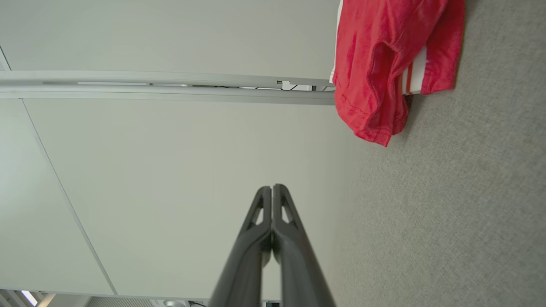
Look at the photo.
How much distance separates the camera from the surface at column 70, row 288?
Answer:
40.8 inches
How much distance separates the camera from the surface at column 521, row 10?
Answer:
5.1 inches
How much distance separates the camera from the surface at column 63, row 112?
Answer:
25.9 inches
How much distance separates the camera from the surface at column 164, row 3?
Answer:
21.7 inches
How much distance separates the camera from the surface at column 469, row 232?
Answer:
6.3 inches
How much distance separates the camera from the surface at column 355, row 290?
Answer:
14.9 inches
